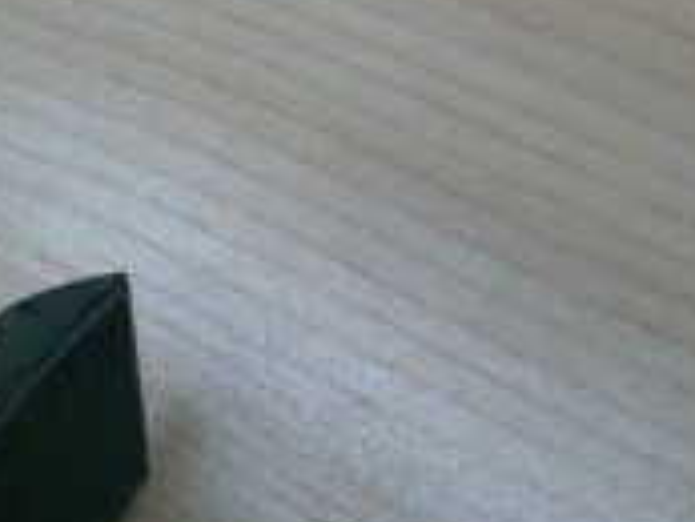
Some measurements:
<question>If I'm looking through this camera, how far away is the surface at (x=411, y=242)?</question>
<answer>approx. 11.2cm</answer>
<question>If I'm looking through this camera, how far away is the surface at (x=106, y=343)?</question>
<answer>approx. 8.1cm</answer>
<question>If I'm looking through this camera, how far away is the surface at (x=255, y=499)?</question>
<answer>approx. 9.9cm</answer>
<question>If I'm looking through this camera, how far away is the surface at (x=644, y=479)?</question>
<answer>approx. 9.5cm</answer>
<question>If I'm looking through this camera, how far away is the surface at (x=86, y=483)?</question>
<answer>approx. 7.8cm</answer>
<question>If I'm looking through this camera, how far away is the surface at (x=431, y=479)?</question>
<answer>approx. 9.8cm</answer>
